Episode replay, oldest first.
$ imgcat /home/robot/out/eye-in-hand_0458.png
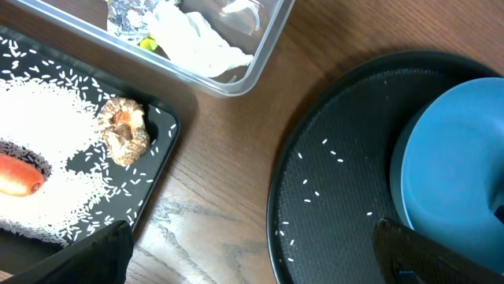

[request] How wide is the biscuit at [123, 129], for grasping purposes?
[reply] About 1.6 inches, judging by the image.
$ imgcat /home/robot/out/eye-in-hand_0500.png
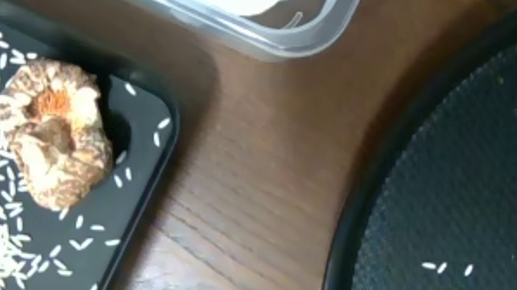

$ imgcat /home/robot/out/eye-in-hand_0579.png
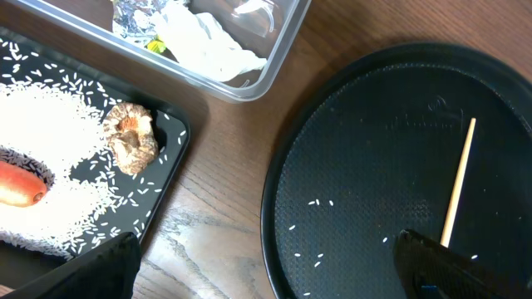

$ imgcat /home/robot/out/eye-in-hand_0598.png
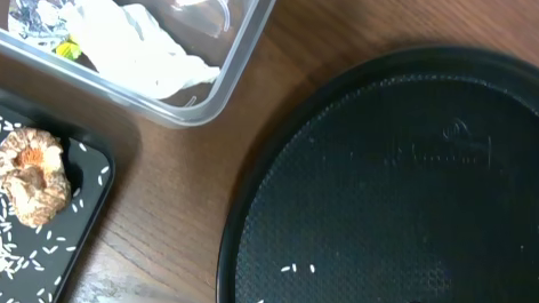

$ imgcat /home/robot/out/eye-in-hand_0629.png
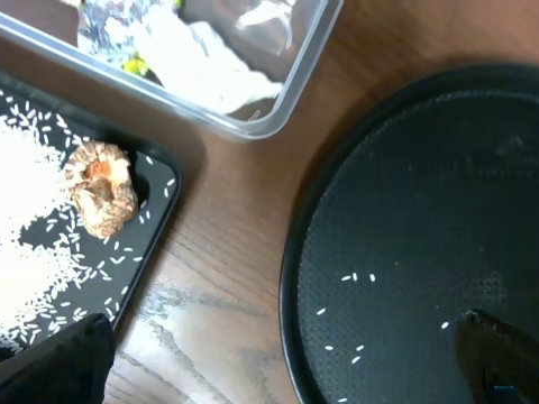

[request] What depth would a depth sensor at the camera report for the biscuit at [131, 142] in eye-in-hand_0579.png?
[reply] Roughly 9.5 inches.
